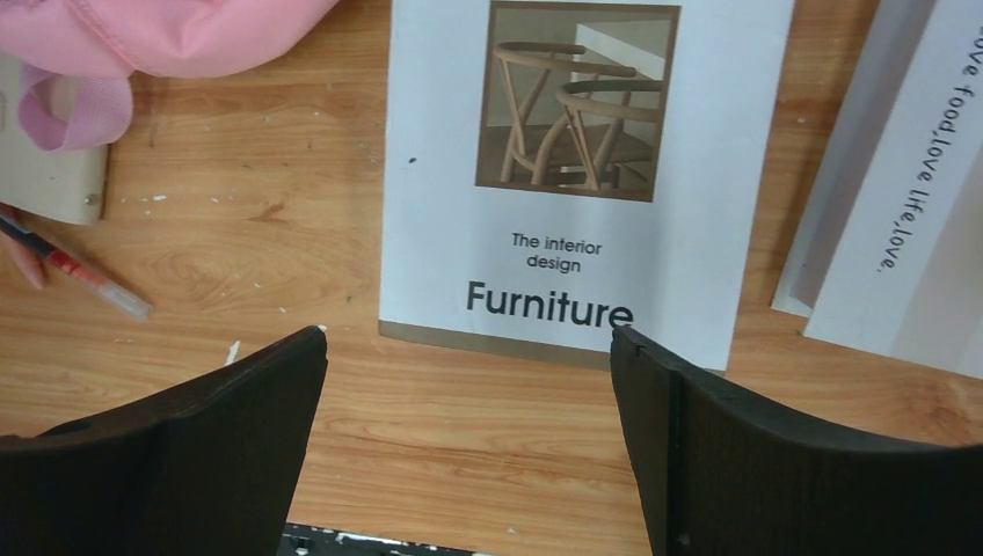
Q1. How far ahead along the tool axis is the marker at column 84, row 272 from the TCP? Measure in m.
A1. 0.115 m

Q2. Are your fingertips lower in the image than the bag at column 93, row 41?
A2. Yes

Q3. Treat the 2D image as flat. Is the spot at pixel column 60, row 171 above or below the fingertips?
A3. Above

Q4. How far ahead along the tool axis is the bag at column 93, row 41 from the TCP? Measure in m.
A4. 0.133 m

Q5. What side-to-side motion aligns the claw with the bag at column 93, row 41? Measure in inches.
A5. 6.5 in left

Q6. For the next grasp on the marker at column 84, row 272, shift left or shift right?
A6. Left

